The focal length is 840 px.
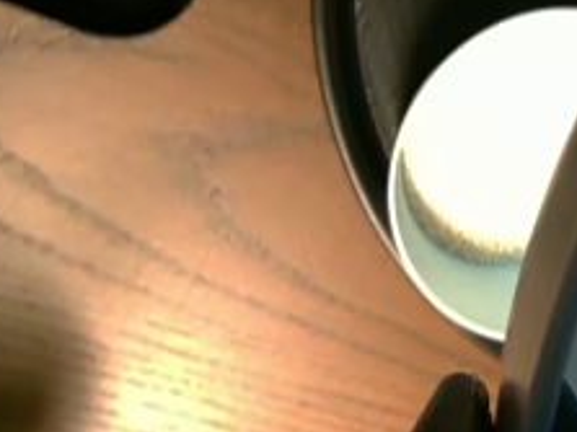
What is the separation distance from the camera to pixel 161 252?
33.1 centimetres

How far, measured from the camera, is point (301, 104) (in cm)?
31.5

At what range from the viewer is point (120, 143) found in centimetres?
31.7

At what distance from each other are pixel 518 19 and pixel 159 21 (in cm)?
12.4

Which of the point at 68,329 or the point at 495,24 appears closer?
the point at 495,24

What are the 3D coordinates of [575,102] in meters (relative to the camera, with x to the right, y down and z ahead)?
(0.109, -0.043, 0.307)

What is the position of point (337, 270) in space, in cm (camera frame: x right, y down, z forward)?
(2.0, 2.1, 33.7)

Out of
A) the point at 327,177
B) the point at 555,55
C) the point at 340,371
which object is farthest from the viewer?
the point at 340,371

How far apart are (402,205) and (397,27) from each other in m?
0.066

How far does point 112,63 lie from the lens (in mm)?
308

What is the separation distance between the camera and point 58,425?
0.351 metres

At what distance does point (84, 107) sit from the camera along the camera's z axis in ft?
1.025

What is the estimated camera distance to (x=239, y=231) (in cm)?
33.0

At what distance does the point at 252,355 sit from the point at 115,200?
0.261ft

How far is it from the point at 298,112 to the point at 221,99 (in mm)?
28

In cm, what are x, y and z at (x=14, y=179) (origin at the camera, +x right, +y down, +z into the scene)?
(-9.0, -1.4, 31.9)

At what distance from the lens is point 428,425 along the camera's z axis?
0.262ft

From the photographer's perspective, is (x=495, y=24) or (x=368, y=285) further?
(x=368, y=285)

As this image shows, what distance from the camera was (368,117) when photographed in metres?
0.312

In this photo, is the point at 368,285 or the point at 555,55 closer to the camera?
the point at 555,55

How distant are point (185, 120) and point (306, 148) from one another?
44mm

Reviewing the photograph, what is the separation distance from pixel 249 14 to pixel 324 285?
0.108 meters

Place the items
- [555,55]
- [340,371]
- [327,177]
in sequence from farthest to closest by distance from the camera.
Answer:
[340,371] > [327,177] > [555,55]
